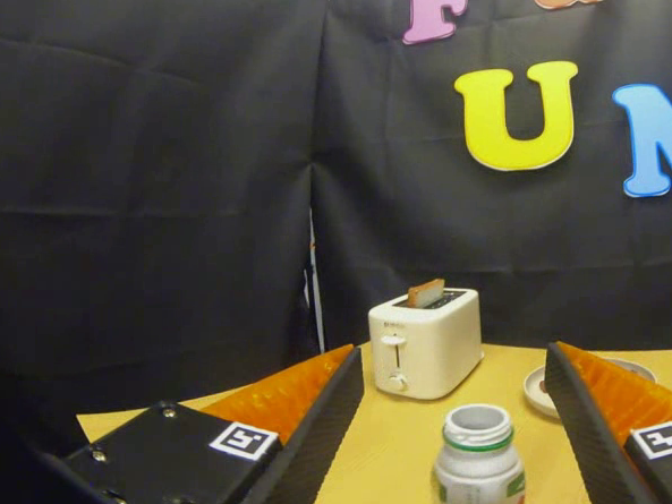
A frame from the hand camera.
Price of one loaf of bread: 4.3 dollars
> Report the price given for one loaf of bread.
4.3 dollars
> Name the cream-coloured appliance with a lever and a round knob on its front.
It is a toaster.
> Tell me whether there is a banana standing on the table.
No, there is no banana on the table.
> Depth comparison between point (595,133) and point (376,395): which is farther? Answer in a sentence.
Of point (595,133) and point (376,395), the more remote from the camera is point (595,133).
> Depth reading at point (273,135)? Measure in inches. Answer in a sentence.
From the viewpoint of this photo, point (273,135) is 37.2 inches away.
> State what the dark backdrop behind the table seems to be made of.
Black fabric or sheeting
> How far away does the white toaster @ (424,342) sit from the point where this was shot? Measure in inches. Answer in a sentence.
The range from the camera to the white toaster @ (424,342) is 17.8 inches.
